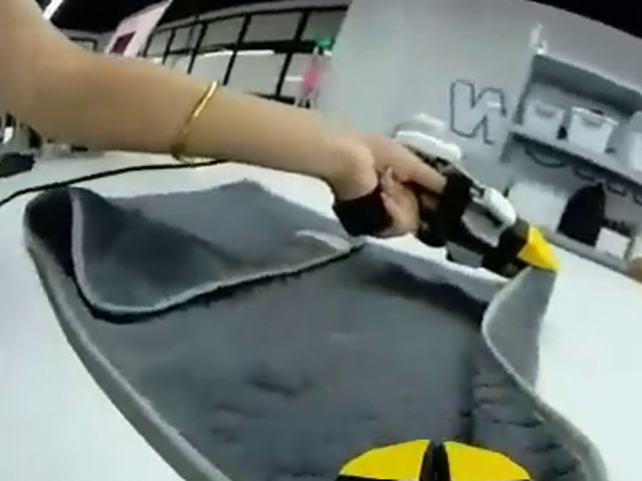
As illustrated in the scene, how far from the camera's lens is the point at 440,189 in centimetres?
25.8

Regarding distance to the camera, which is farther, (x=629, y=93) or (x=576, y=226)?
(x=576, y=226)

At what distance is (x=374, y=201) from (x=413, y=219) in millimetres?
38

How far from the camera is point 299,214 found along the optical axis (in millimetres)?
456

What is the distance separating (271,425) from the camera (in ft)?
0.426

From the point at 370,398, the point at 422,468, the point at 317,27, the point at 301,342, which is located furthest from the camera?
the point at 317,27

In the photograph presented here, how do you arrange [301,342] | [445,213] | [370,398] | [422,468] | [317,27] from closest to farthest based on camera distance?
[422,468] → [370,398] → [301,342] → [445,213] → [317,27]

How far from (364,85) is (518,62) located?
4.165 feet

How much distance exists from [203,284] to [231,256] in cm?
6.6

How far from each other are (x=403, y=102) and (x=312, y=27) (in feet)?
5.961

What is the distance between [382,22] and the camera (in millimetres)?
2587

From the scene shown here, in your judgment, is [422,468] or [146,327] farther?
[146,327]

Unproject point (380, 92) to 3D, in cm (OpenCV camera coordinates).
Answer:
(41.9, -122.0, 268.2)

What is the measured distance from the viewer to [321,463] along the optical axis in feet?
0.374

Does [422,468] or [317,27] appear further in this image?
[317,27]

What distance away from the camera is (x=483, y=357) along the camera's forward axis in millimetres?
203

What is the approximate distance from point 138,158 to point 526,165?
2541mm

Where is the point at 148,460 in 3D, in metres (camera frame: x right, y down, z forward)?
(-0.072, 0.076, 0.102)

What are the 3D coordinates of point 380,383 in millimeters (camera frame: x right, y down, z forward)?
(28, 73, 167)

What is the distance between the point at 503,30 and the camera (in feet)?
7.402

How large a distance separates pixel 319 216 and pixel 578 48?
9.424 feet

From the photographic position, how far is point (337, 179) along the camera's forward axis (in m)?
0.248

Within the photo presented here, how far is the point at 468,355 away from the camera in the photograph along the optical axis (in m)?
0.205
